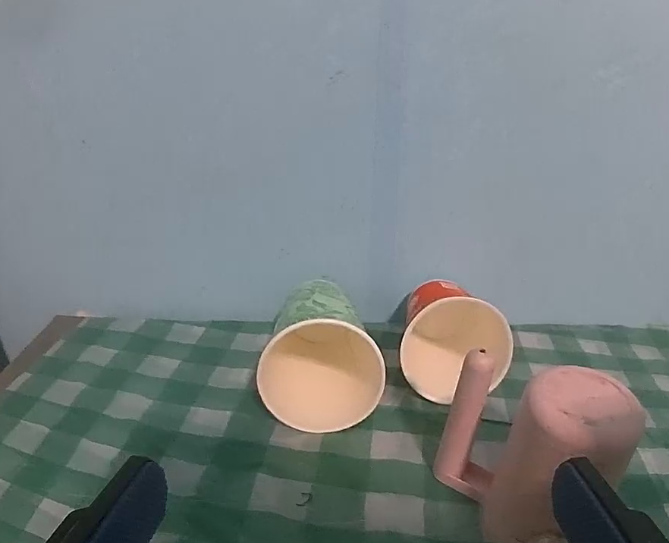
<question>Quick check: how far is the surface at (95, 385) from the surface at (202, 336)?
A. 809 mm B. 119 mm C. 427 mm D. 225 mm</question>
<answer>B</answer>
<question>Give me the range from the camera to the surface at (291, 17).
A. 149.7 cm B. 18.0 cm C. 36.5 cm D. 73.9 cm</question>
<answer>C</answer>
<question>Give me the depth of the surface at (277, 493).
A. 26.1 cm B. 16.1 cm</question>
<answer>A</answer>
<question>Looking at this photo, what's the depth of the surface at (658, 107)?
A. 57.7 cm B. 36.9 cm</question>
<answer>B</answer>
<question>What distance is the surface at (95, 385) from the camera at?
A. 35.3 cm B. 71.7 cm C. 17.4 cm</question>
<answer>A</answer>
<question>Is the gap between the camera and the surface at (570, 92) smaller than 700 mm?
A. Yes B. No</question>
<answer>A</answer>
